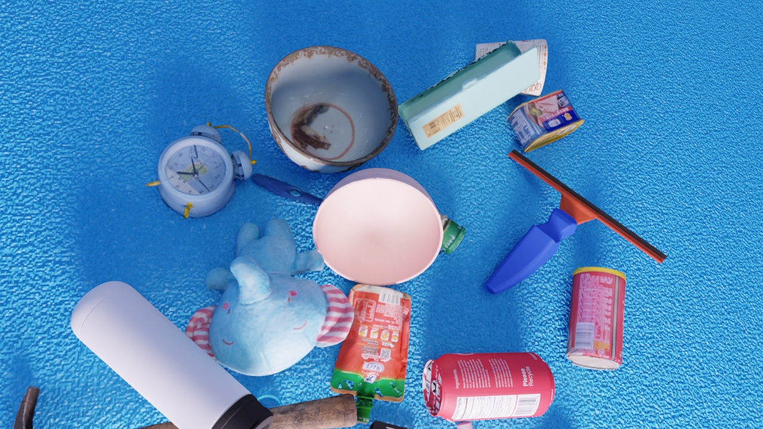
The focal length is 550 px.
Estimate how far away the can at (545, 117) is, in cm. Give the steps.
Edge pixels: (514, 133), (571, 104)
Real size ≈ 9.4 cm
Apparent size = √((571 - 514)² + (133 - 104)²) = 64 px
Distance from the camera = focal length · real size / apparent size = 550 · 9.4 / 64 = 80.8 cm
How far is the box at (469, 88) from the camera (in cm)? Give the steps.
Edge pixels: (407, 128), (537, 51)
Real size ≈ 19.8 cm
Apparent size = √((537 - 407)² + (128 - 51)²) = 151 px
Distance from the camera = focal length · real size / apparent size = 550 · 19.8 / 151 = 72.1 cm
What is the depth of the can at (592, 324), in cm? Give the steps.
Edge pixels: (598, 266), (593, 369)
Real size ≈ 13.4 cm
Apparent size = √((598 - 593)² + (369 - 266)²) = 103 px
Distance from the camera = focal length · real size / apparent size = 550 · 13.4 / 103 = 71.6 cm
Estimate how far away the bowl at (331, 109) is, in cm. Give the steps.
Edge pixels: (265, 109), (397, 109)
Real size ≈ 16.4 cm
Apparent size = 397 - 265 = 132 px
Distance from the camera = focal length · real size / apparent size = 550 · 16.4 / 132 = 68.3 cm
